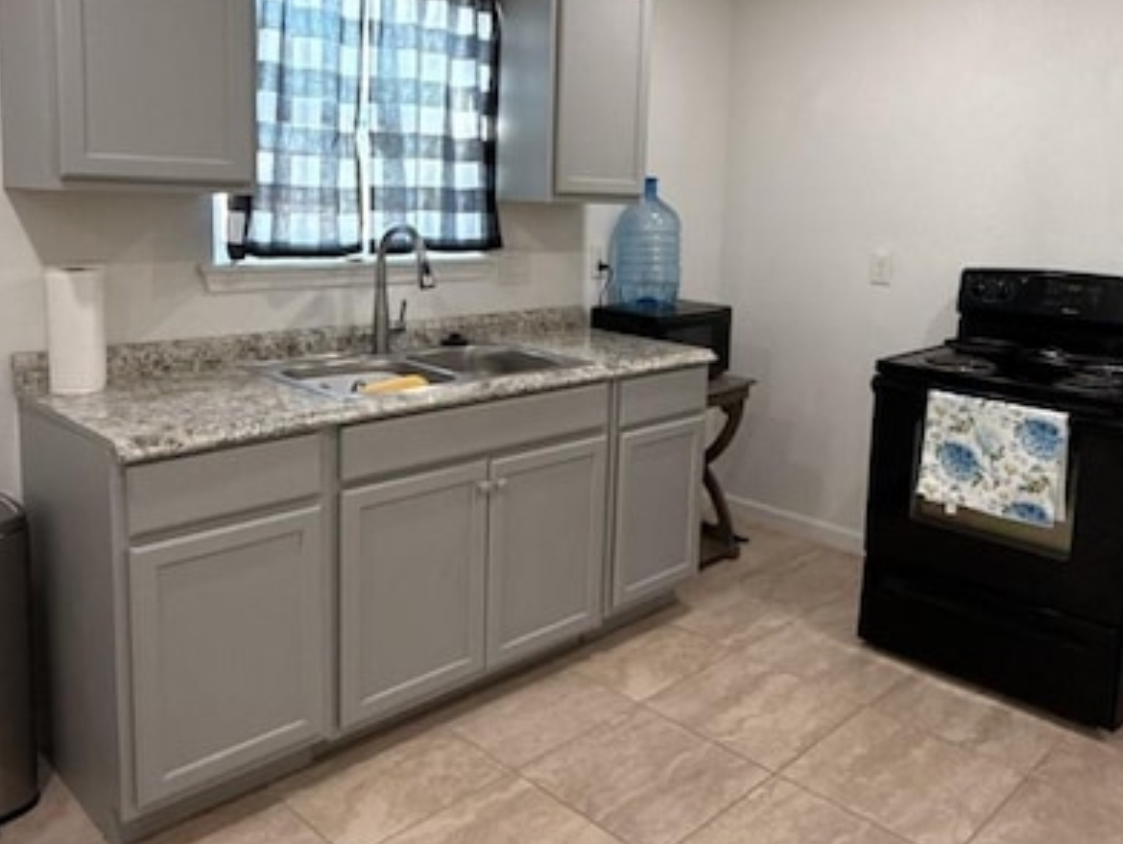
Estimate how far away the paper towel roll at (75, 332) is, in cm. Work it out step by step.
Edge pixels: (74, 267), (78, 399)
Actual size ≈ 30.9 cm
Apparent size = √((78 - 74)² + (399 - 267)²) = 132 px
Focal length ≈ 1000 px
Depth = focal length × actual size / apparent size = 1000 × 30.9 / 132 = 234.1 cm
